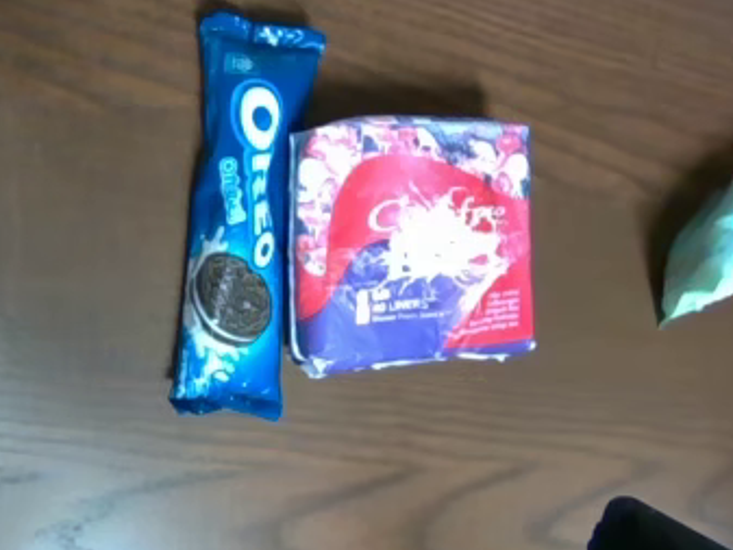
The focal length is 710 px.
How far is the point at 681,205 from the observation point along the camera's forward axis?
1.693 ft

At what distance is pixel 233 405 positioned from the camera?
13.83 inches

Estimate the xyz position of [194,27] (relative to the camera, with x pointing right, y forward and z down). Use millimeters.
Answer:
(-86, 346, -124)

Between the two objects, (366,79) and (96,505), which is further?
(366,79)

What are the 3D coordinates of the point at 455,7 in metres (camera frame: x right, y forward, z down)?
(0.049, 0.418, -0.152)

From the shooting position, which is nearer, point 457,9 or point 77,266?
point 77,266

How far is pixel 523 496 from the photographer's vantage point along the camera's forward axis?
47.4cm

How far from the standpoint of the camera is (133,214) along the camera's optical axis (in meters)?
0.34

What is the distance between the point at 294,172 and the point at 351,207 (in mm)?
31

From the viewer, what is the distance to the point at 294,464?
1.290ft

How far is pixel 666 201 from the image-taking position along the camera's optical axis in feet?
1.67

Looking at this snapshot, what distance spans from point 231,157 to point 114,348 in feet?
0.37

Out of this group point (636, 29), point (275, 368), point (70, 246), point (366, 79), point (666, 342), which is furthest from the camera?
point (666, 342)

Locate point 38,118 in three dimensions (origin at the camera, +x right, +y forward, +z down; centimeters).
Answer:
(-15.4, 31.3, -7.4)

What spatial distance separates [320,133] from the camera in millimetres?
330

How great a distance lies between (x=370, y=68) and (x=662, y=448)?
33.8 centimetres

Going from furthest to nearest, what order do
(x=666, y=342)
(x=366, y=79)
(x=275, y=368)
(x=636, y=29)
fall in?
(x=666, y=342), (x=636, y=29), (x=366, y=79), (x=275, y=368)

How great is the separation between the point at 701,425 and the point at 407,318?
302 mm

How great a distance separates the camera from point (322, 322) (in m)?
0.34

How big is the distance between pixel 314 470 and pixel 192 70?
227 mm

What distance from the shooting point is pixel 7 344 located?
1.031ft

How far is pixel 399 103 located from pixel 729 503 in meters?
0.40

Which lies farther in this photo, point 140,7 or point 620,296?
point 620,296
